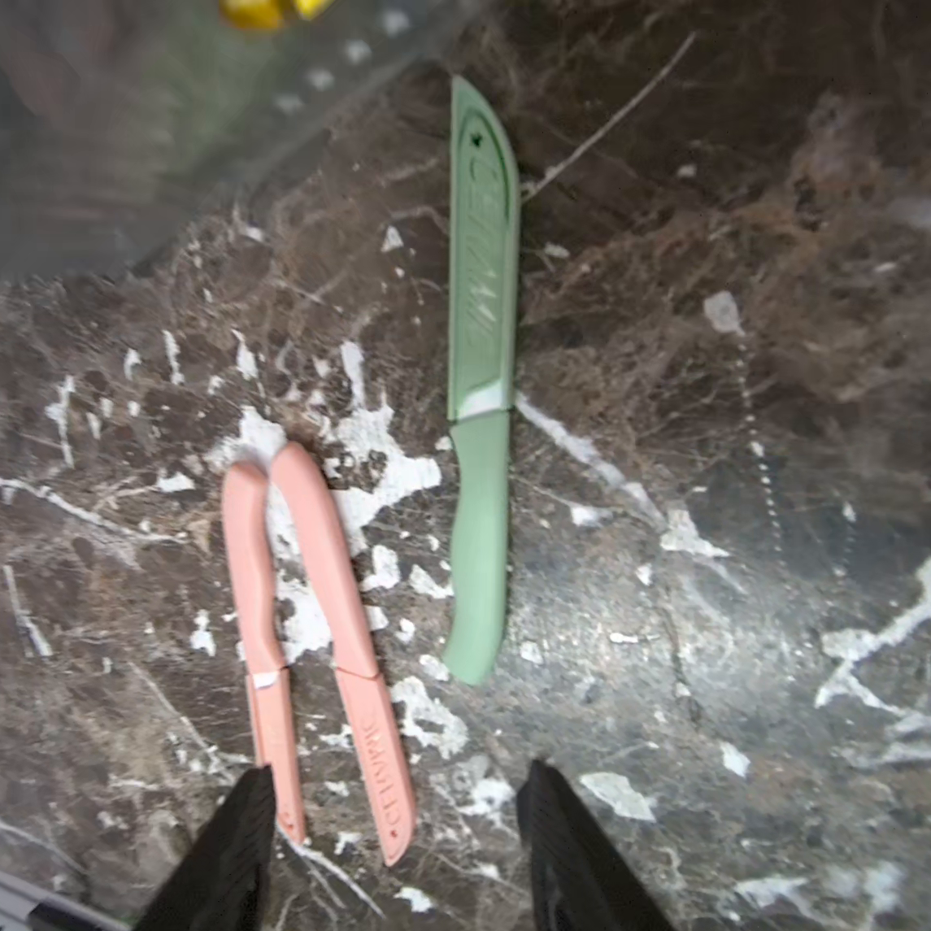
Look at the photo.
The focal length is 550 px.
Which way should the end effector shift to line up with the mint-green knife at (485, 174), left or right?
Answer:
right
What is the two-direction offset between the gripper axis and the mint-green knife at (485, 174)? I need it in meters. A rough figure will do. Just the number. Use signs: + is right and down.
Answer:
(0.02, -0.09)
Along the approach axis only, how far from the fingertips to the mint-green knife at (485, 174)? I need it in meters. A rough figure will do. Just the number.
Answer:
0.11
